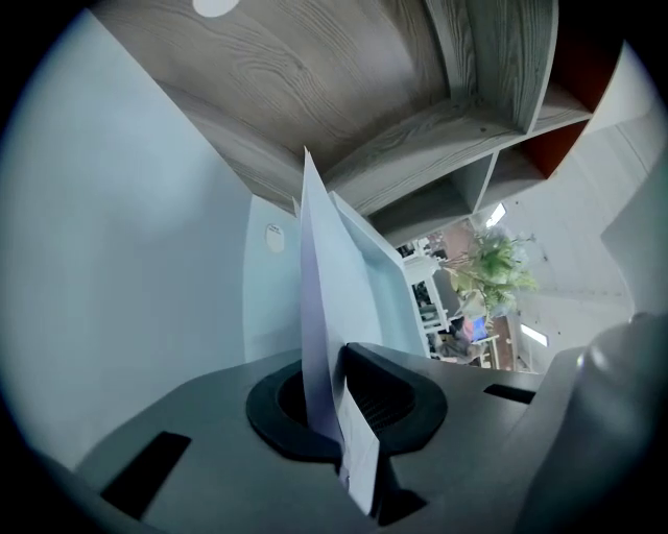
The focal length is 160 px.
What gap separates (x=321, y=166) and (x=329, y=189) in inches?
1.84

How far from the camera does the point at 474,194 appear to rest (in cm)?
27.3

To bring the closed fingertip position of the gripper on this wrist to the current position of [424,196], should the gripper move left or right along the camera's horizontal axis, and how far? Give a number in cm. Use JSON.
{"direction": "right", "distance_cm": 25.1}

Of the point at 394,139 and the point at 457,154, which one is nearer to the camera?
the point at 457,154

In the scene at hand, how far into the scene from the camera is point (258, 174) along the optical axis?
15.8 cm

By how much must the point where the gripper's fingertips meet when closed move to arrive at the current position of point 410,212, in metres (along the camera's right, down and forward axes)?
(0.213, -0.216, 0.332)

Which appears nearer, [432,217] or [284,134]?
[284,134]

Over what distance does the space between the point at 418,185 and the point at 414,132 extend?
0.316 feet

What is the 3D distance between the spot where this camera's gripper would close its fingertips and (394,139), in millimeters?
294

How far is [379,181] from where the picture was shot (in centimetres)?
22.7

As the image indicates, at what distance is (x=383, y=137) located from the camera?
221 mm

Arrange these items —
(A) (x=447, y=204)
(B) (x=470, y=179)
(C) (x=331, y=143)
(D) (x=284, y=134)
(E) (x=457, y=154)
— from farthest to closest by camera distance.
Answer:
(A) (x=447, y=204), (B) (x=470, y=179), (C) (x=331, y=143), (D) (x=284, y=134), (E) (x=457, y=154)

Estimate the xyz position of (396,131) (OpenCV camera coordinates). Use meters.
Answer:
(0.098, -0.225, 0.209)

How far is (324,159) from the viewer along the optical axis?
0.830 feet

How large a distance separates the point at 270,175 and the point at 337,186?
0.132 metres

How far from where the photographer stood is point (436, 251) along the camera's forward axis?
2.357 metres

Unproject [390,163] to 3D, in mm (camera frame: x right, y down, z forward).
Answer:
(83, -161, 216)

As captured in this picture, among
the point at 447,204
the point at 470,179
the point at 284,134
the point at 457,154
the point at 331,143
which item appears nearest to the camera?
the point at 457,154

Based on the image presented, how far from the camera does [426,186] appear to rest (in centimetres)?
40.4

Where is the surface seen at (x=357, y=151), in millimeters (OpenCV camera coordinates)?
(36, -208, 249)

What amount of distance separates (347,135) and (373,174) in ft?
0.267

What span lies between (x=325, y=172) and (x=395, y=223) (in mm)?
280

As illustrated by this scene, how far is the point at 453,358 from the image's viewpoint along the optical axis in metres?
2.098

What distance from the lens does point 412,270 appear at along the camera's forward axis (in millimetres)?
364

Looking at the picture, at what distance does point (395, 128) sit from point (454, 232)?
4.857 metres
